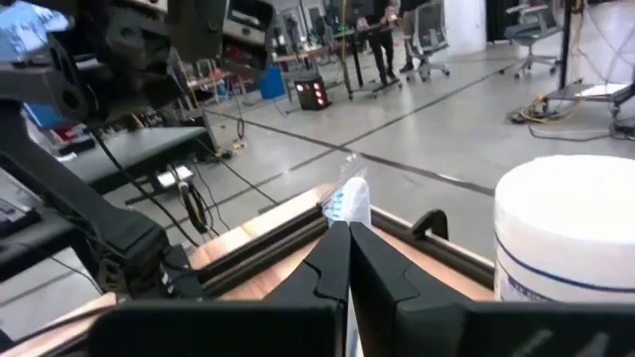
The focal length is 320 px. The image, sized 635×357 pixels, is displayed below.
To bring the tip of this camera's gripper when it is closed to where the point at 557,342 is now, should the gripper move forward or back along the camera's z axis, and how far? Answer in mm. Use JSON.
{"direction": "back", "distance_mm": 73}

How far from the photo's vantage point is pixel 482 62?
205.69 inches

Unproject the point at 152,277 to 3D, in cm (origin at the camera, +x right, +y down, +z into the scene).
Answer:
(-23.7, 14.0, 45.8)

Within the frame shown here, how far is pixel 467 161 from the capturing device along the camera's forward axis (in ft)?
8.32

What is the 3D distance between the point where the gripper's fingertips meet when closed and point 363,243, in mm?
23

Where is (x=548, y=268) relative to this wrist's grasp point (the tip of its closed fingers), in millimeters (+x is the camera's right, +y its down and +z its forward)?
(124, 34, 77)

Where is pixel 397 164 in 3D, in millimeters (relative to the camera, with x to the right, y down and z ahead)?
(684, -131, 2765)

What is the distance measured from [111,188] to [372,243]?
0.94 meters

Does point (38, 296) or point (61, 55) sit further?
point (38, 296)

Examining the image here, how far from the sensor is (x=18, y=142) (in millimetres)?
418

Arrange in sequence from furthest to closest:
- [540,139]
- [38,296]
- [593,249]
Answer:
[540,139] > [38,296] > [593,249]

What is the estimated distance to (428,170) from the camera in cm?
255.3

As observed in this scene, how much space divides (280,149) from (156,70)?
3553 millimetres

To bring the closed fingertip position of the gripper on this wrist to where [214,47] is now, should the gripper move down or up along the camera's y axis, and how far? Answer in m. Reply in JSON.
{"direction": "up", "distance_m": 0.106}

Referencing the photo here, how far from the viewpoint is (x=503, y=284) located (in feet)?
0.75

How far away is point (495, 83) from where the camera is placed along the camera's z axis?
4136 millimetres

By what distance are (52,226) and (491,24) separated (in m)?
7.17

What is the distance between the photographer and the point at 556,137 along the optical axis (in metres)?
2.54

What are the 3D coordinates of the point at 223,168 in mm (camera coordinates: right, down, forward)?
(-1067, -129, 3655)

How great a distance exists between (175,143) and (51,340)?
574 millimetres

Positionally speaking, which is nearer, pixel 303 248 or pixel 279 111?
pixel 303 248

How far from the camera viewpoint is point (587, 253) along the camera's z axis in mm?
170

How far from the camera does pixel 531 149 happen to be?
8.073ft

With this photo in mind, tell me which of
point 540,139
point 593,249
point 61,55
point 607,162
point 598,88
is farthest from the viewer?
point 598,88

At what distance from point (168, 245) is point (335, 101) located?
491.2 cm

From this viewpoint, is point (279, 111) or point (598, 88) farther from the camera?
point (279, 111)

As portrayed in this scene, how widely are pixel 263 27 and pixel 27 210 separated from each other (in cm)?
93.2
